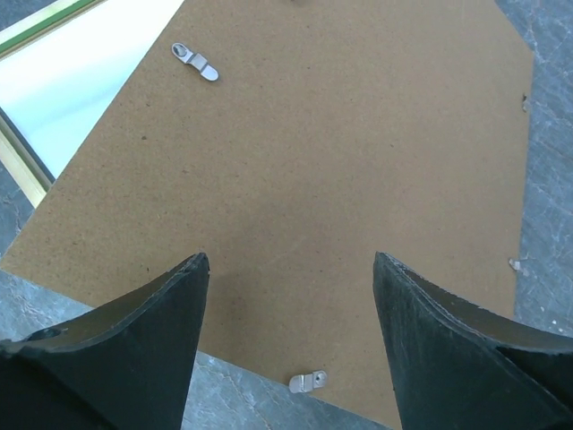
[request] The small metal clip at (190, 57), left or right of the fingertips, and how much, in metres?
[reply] Left: 0.046 m
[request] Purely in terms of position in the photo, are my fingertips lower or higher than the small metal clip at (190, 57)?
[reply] Lower
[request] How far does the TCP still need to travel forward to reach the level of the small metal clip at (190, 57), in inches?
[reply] 3.4 in
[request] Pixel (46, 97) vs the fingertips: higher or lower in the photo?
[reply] Higher
